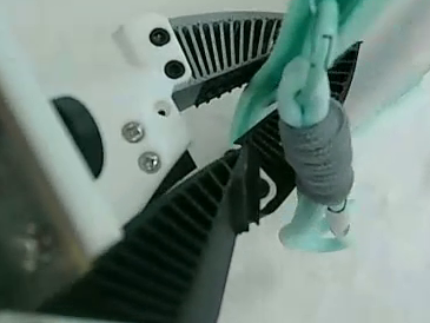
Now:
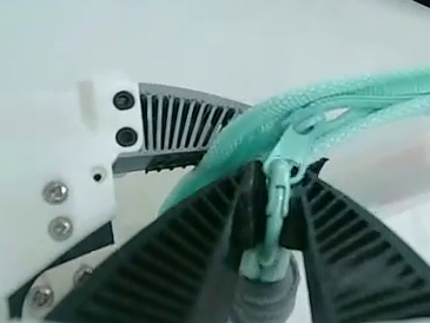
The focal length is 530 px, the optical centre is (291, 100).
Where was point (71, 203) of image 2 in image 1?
moved
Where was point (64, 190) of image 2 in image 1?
moved
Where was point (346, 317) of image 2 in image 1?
on the gripper
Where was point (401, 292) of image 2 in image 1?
on the gripper
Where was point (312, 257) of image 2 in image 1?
on the gripper
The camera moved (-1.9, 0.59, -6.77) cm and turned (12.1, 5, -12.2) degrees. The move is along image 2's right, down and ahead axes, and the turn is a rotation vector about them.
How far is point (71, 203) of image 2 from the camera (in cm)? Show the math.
Same point in image 1: it moved, so can't triangulate
Estimated depth ≈ 12.9 cm
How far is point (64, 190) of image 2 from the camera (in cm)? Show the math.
Same point in image 1: it moved, so can't triangulate
Estimated depth ≈ 12.9 cm
